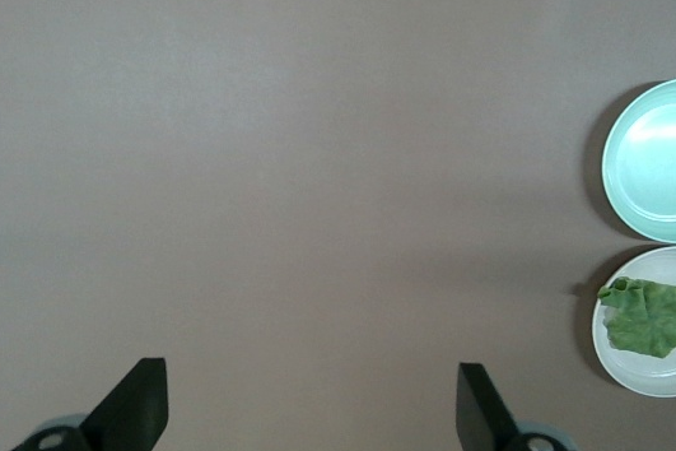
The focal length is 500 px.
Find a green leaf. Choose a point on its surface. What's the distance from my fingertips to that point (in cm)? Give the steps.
Where the fingertips would meet: at (312, 387), depth ≈ 16.4 cm
Green leaf: at (654, 319), depth ≈ 61.4 cm
Forward = object depth - fingertip depth = 61.4 - 16.4 = 45.0 cm
Right of the fingertips ≈ 40.1 cm
Down from the fingertips ≈ 8.7 cm
Total distance = √(forward² + right² + down²) = √(45.0² + 40.1² + 8.7²) = 60.9 cm
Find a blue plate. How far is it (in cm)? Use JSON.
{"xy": [675, 153], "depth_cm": 59.4}
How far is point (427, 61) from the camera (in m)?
0.59
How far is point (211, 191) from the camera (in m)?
0.62
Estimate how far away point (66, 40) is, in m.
0.59
